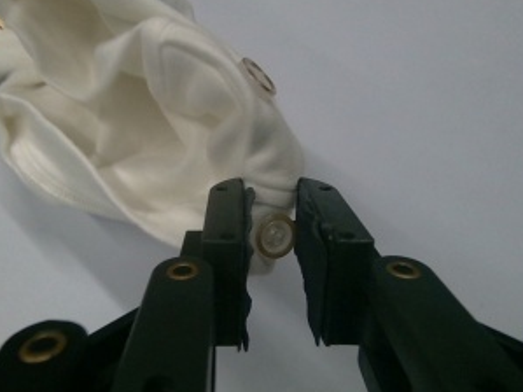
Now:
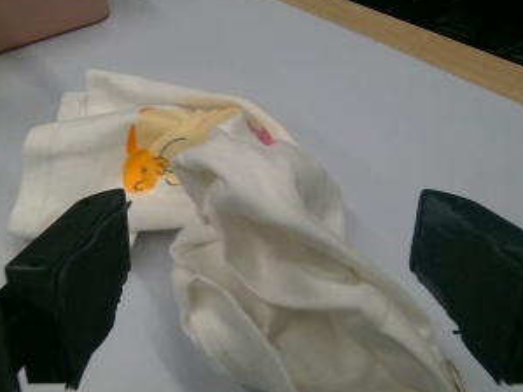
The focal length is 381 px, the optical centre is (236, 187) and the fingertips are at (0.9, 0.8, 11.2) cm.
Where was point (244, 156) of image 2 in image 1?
out of view
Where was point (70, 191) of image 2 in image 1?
out of view
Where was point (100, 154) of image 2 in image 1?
out of view
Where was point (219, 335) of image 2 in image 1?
[40, 160]
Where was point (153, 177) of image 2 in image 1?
out of view
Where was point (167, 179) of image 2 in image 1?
out of view
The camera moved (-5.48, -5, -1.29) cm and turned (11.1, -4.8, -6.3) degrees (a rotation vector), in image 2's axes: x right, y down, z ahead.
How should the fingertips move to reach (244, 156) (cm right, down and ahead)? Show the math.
In image 1: out of view, so can't triangulate
Depth ≈ 16.0 cm
Right of the camera = (x − centre x) × depth / focal length = (244 − 236) × 16.0 / 381 = 0.3 cm
Down from the camera = (y − centre y) × depth / focal length = (156 − 187) × 16.0 / 381 = -1.3 cm
From the fingertips = (right, down, depth) − fingertips = (0.3, -1.3, 16.0) − (0.9, 0.8, 11.2) = (-0.6, -2.1, 4.8) cm
Between the fingers? no
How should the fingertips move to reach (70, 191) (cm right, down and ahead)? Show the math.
In image 1: out of view, so can't triangulate
Depth ≈ 23.1 cm
Right of the camera = (x − centre x) × depth / focal length = (70 − 236) × 23.1 / 381 = -10.1 cm
Down from the camera = (y − centre y) × depth / focal length = (191 − 187) × 23.1 / 381 = 0.2 cm
From the fingertips = (right, down, depth) − fingertips = (-10.1, 0.2, 23.1) − (0.9, 0.8, 11.2) = (-11.0, -0.6, 11.9) cm
Between the fingers? no
